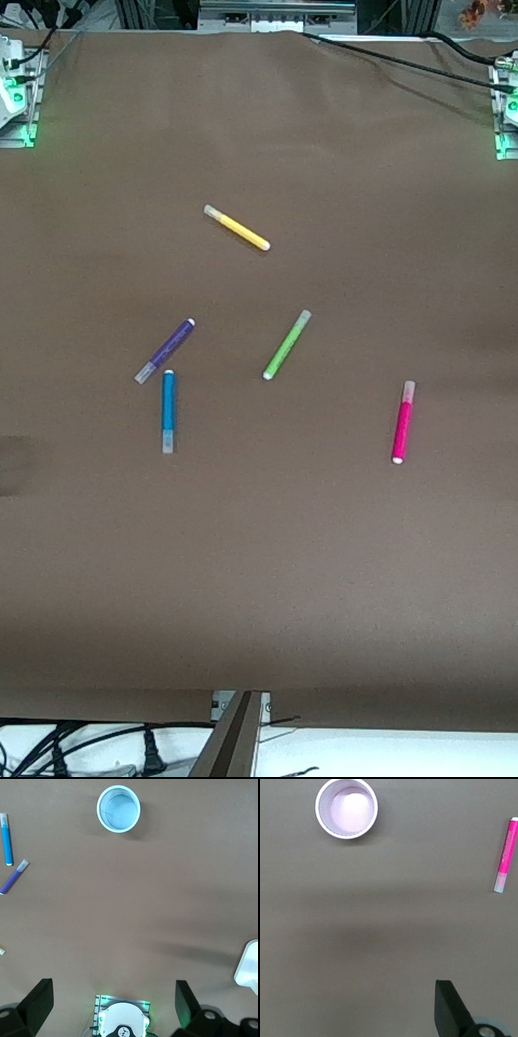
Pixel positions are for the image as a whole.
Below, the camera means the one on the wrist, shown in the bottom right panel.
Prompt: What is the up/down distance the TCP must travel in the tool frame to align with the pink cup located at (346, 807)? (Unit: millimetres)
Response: Up: 135 mm

